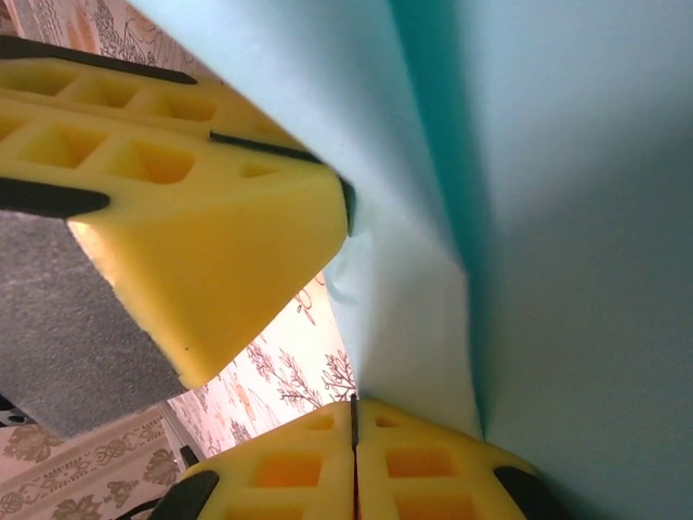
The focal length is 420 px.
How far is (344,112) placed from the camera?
0.057 m

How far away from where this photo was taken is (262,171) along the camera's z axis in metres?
0.065

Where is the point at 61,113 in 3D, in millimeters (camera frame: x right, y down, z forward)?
(-43, -22, 62)

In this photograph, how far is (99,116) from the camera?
2.56 inches

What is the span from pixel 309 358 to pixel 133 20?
0.419 feet

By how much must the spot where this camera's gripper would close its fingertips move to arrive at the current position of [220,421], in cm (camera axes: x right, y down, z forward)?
(-8.3, 6.7, 17.2)

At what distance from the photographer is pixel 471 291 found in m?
0.062

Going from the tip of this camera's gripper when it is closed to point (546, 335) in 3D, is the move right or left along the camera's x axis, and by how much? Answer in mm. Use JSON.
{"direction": "right", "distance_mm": 24}

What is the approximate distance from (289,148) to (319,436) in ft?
0.160

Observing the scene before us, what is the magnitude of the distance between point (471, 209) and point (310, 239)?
2.7 centimetres

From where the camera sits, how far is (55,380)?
0.064m

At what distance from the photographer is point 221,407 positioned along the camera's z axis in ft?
0.804

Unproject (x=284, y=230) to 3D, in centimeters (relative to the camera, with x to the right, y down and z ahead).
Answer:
(-1.0, -0.5, 6.5)

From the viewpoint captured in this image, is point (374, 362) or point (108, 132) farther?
point (374, 362)

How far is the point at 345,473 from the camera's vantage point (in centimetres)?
6.2

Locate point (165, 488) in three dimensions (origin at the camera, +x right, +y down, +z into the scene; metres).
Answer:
(-0.311, 0.384, 0.704)

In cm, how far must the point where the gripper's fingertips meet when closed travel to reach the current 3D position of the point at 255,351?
7.2

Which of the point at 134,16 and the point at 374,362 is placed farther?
the point at 134,16

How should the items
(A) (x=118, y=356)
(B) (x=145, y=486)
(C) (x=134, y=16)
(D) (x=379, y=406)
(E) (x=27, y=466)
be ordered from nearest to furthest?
(A) (x=118, y=356)
(D) (x=379, y=406)
(C) (x=134, y=16)
(E) (x=27, y=466)
(B) (x=145, y=486)

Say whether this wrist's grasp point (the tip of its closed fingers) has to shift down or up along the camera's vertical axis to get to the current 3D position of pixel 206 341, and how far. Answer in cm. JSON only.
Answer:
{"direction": "up", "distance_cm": 2.3}

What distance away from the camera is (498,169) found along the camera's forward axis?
5.2cm

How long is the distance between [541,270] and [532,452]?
0.098 ft

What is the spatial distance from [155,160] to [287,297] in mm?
30

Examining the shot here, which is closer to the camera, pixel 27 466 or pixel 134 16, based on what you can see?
pixel 134 16

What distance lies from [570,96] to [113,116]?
0.212 ft

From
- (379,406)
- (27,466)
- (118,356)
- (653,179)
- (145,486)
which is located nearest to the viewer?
(653,179)

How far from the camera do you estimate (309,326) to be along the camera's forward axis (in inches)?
4.34
